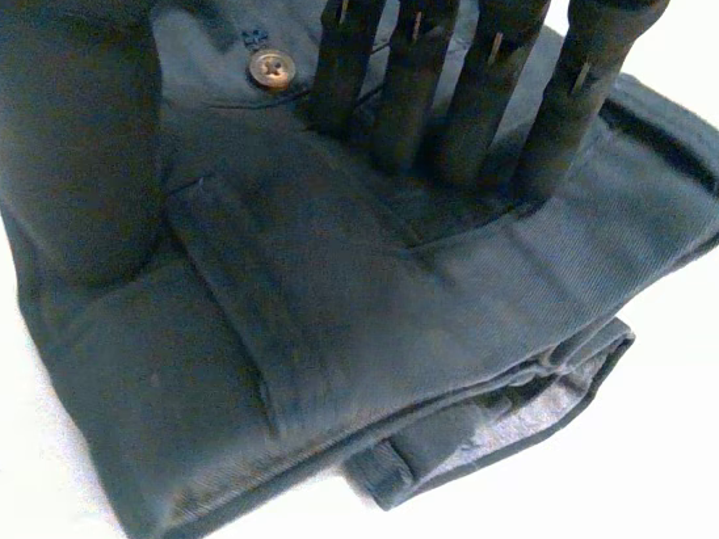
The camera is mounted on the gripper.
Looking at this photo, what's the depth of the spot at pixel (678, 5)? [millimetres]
528 millimetres

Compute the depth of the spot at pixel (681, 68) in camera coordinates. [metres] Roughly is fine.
0.53 metres

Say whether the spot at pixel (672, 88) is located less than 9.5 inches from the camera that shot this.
nope

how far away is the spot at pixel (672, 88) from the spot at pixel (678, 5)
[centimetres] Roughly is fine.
8 centimetres

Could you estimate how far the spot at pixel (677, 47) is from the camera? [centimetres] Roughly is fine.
53 centimetres

